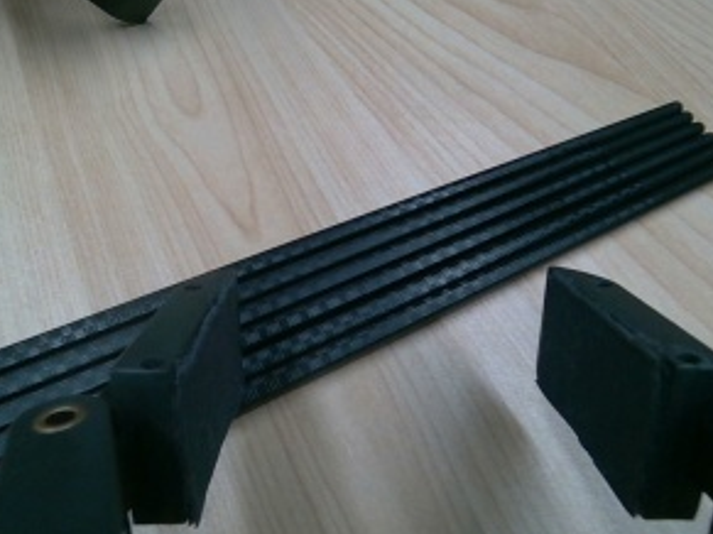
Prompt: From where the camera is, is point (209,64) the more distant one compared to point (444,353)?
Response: yes

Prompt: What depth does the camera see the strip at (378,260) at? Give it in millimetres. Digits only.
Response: 129

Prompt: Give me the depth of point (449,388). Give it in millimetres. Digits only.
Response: 117

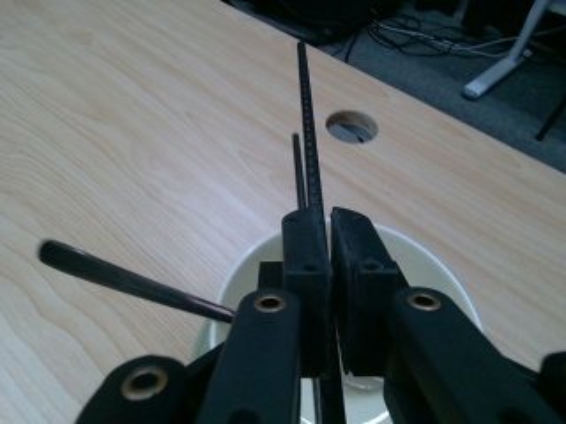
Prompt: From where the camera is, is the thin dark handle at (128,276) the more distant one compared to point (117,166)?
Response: no

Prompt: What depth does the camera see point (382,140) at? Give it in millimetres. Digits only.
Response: 354

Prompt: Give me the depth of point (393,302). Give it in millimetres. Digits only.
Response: 69

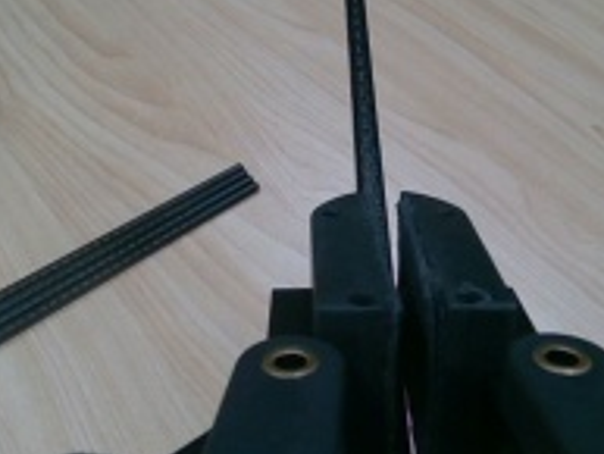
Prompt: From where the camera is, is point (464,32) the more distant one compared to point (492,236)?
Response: yes

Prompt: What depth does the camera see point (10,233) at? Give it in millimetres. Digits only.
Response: 314

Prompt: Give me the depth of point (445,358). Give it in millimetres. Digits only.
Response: 75

